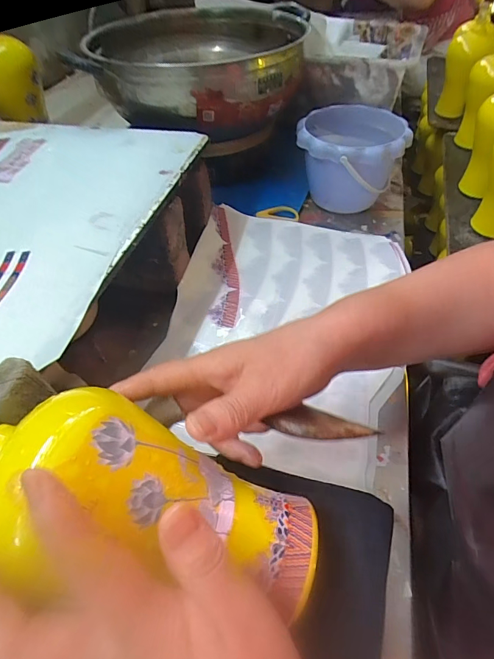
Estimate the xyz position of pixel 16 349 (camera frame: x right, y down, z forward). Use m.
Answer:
(-0.164, 0.014, 0.277)

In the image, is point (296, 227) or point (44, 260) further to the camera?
point (296, 227)

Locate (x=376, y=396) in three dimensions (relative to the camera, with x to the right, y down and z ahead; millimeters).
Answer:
(128, 66, 379)

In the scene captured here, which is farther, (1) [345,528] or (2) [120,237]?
(2) [120,237]

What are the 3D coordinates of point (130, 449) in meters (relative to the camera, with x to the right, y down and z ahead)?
(-0.056, 0.058, 0.189)

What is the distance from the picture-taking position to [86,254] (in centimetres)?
34.0

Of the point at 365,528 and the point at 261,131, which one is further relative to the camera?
the point at 261,131

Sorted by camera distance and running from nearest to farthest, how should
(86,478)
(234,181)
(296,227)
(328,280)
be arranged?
1. (86,478)
2. (328,280)
3. (296,227)
4. (234,181)

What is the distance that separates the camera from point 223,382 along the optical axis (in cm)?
23.8

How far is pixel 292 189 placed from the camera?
0.683 m

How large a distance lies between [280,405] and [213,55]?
620mm

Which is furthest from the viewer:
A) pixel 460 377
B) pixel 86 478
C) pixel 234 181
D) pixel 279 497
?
pixel 234 181

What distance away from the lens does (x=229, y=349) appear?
0.807ft

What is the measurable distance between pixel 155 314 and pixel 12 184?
0.210m

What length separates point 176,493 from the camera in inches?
7.59

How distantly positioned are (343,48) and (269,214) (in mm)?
587

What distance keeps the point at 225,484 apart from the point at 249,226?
0.411 meters

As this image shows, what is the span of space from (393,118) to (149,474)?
0.590 metres

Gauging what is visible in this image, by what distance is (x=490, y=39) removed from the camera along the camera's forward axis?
0.985 meters

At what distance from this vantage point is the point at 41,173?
1.439 ft

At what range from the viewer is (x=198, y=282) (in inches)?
18.95

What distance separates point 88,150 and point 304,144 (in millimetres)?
278

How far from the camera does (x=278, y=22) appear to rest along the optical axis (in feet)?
1.936
